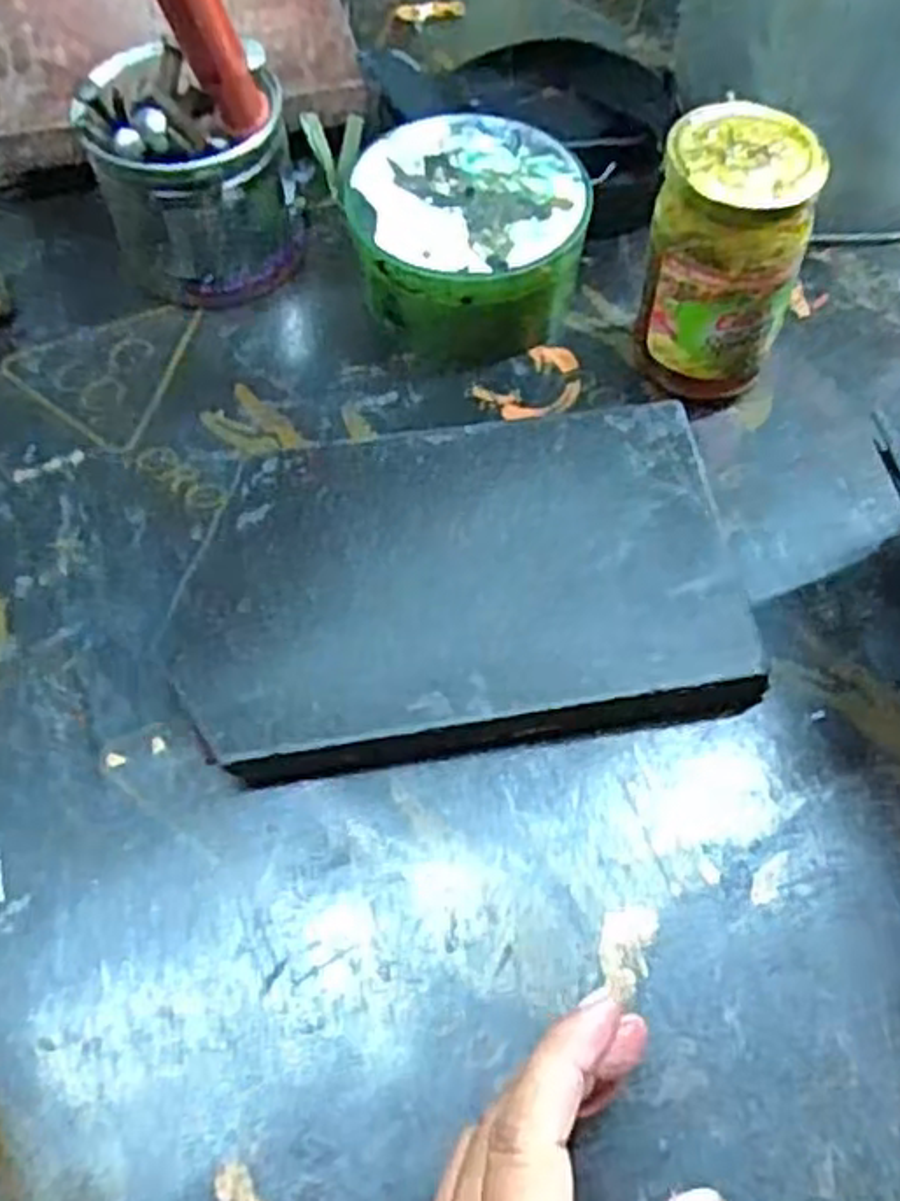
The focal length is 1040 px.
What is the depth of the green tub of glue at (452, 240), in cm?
47.1
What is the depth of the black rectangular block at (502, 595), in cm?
40.2
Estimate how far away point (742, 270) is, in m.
0.403
